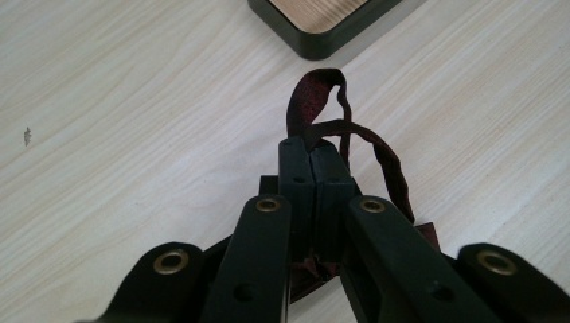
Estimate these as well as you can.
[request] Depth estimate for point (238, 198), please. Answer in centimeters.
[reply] 20.1
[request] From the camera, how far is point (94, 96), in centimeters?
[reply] 23.5
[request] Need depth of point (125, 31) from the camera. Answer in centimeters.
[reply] 25.1
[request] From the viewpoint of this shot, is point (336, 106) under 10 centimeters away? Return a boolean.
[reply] False
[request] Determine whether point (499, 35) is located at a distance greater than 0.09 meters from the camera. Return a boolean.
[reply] True
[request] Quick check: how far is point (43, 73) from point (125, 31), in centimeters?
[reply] 7.7
